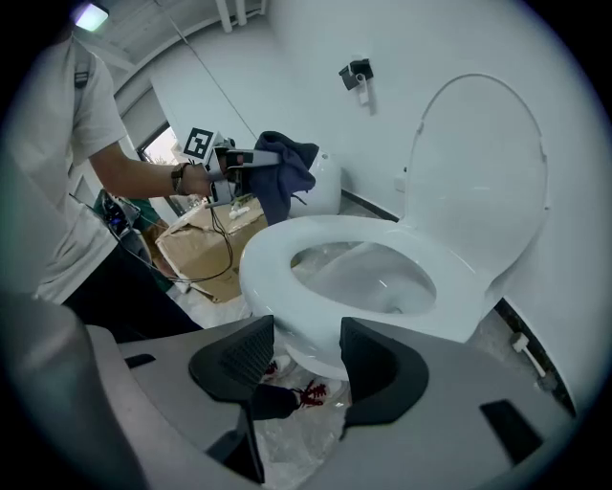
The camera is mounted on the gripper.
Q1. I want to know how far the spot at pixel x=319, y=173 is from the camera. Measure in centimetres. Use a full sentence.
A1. Looking through the camera, the spot at pixel x=319, y=173 is about 113.0 centimetres away.

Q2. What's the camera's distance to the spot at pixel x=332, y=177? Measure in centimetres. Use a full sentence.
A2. The camera is separated from the spot at pixel x=332, y=177 by 115.9 centimetres.

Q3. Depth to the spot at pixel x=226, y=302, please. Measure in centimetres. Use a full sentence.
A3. Along the camera's viewing axis, the spot at pixel x=226, y=302 is 100.9 centimetres out.

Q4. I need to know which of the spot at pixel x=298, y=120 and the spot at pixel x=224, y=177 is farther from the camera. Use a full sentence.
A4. Between the spot at pixel x=298, y=120 and the spot at pixel x=224, y=177, the greater distance from the camera belongs to the spot at pixel x=298, y=120.

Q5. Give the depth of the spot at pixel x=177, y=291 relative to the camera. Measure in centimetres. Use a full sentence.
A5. The spot at pixel x=177, y=291 appears at a camera distance of 137.0 centimetres.

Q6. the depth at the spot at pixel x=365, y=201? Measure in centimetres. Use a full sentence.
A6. In camera coordinates, the spot at pixel x=365, y=201 has a depth of 126.7 centimetres.

